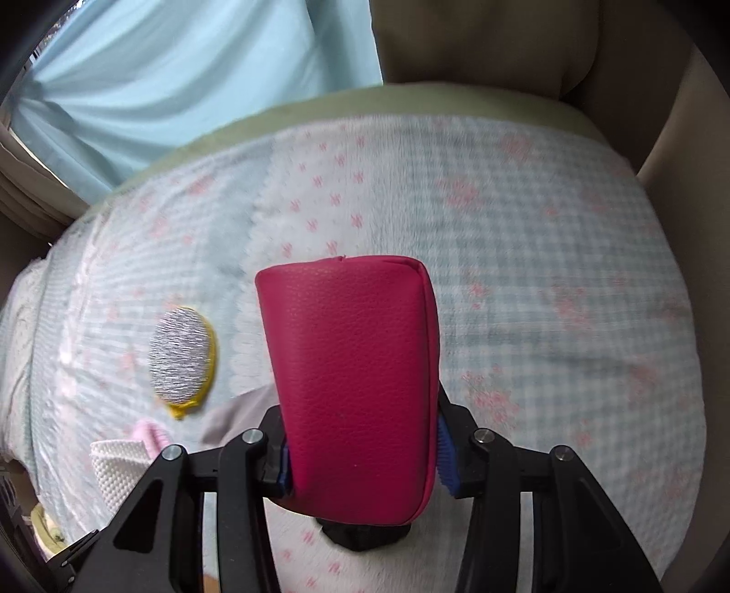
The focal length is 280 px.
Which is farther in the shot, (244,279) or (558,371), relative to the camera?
(244,279)

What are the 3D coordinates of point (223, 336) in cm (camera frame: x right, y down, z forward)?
(-14.2, 2.6, 25.4)

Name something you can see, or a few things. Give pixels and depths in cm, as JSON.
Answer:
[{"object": "magenta pouch", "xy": [351, 373], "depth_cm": 7.9}]

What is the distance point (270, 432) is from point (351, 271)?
0.191 ft

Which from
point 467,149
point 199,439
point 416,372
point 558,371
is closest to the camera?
point 416,372

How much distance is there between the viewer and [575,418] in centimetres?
16.9

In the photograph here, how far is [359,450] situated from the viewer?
0.249 ft

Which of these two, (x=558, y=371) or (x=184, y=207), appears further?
(x=184, y=207)

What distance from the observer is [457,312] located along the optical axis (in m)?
0.22

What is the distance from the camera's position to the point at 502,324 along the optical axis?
20.7 cm

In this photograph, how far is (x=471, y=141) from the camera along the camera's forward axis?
268 mm

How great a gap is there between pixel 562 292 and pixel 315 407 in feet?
0.75

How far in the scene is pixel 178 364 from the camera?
238 mm

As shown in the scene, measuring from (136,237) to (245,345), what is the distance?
1.072 ft

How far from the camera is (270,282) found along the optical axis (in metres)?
0.09

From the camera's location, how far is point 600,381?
0.563ft

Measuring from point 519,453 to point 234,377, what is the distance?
0.792 ft

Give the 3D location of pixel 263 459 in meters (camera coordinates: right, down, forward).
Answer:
(-0.030, 0.044, 0.070)
